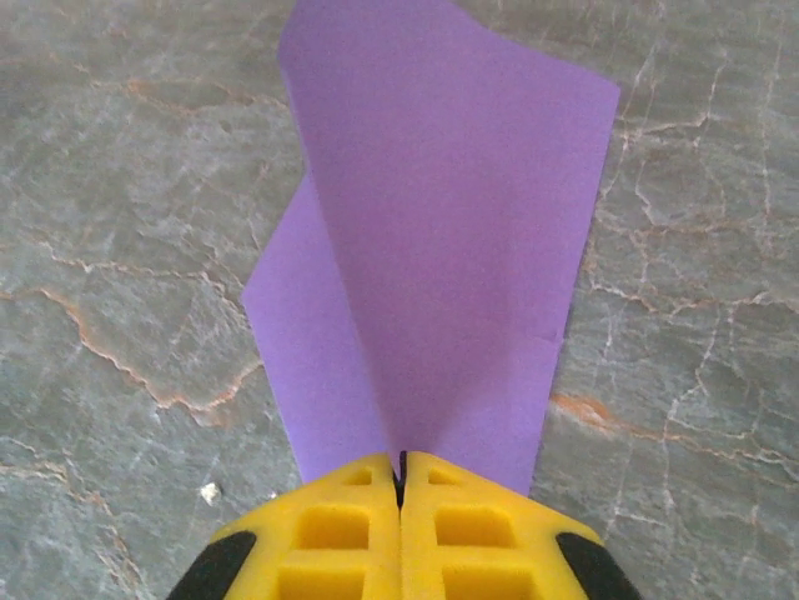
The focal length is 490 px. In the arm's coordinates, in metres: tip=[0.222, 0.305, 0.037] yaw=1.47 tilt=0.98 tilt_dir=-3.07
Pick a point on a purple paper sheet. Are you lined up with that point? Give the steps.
Purple paper sheet: at (437, 250)
Where the gripper would land if lowered vertically: (430, 494)
Error right in the picture ≈ 0.005 m
Error up in the picture ≈ 0.064 m
Picture right, in the arm's axes = (cos(yaw), sin(yaw)) = (cos(1.47), sin(1.47)) = (0.101, 0.995)
Picture up, in the arm's axes = (-sin(yaw), cos(yaw)) = (-0.995, 0.101)
Move = error right × picture right + error up × picture up = 0.005 × (0.101, 0.995) + 0.064 × (-0.995, 0.101) = (-0.063, 0.011) m
Goal = tip + move = (0.222, 0.305) + (-0.063, 0.011) = (0.159, 0.316) m
Distance to move = √((-0.063)² + 0.011²) = 0.064 m
Lined up (within 0.02 m)? 0.064 ≥ 0.02, so no
